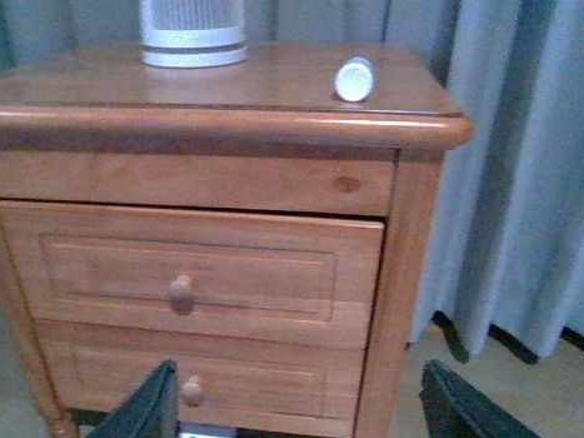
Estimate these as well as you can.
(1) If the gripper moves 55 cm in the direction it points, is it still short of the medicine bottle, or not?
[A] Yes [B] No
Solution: B
